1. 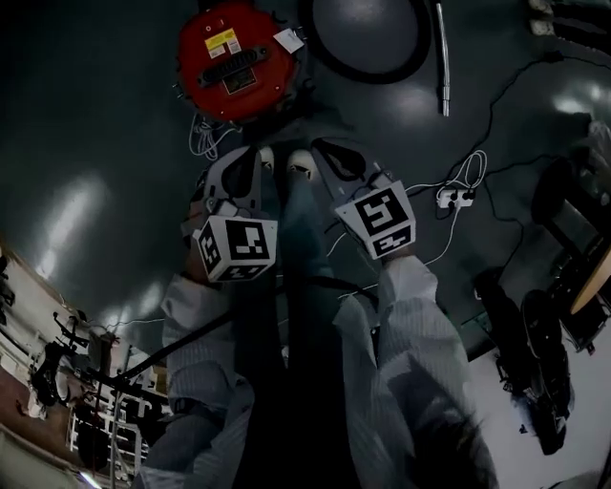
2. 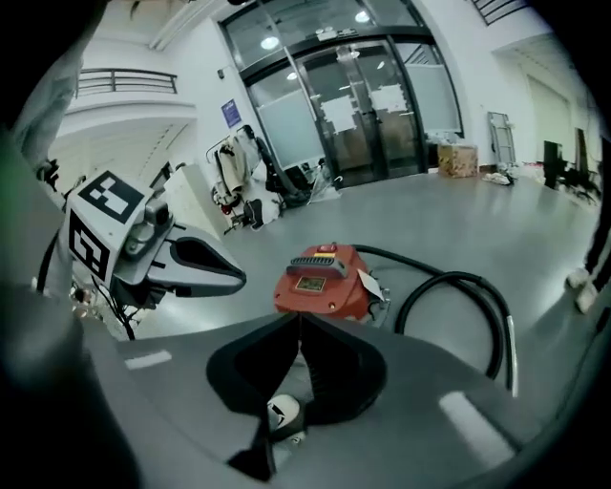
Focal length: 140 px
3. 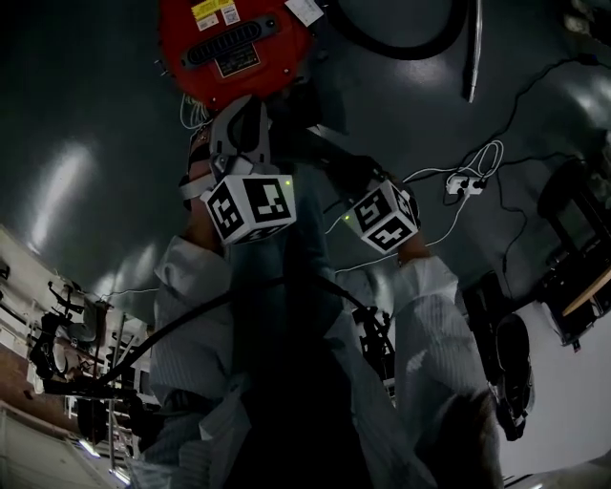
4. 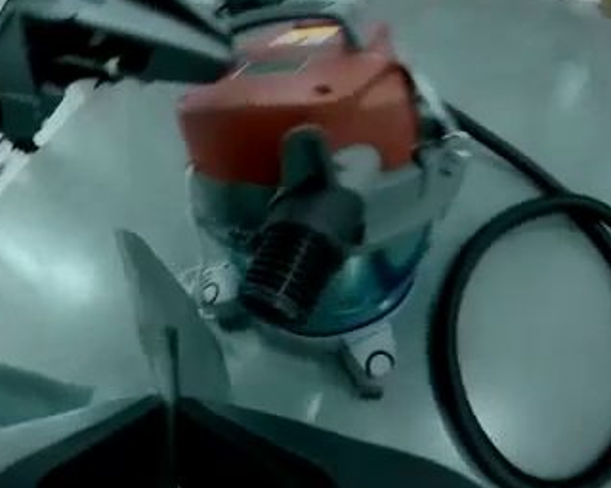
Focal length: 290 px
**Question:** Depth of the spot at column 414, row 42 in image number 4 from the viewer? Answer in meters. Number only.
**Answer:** 1.20

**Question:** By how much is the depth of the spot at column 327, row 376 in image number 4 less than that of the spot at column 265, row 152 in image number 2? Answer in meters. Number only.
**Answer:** 1.43

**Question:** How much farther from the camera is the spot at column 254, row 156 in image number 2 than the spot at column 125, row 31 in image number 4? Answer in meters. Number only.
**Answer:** 1.83

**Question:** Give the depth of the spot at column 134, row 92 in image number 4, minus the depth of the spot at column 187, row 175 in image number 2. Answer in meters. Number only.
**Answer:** -0.54

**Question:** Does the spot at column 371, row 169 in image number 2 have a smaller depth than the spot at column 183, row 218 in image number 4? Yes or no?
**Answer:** no

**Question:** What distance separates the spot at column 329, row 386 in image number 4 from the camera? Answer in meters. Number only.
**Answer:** 0.50

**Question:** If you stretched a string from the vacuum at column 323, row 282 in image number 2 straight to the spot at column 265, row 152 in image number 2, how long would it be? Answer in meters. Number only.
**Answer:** 2.24

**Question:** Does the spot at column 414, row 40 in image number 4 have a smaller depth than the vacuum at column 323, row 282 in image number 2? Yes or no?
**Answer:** no

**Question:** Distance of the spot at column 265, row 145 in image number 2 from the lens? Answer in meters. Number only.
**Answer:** 1.92

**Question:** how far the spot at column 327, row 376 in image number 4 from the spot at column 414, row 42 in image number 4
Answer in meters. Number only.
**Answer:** 1.37

